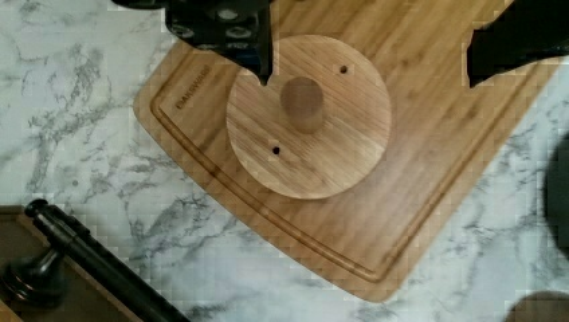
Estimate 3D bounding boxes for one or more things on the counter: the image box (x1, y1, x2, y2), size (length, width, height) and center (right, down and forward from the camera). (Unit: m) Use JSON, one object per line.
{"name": "brown round object", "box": [227, 35, 392, 199], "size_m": [0.137, 0.134, 0.111], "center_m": [0.020, -0.038, 0.343]}

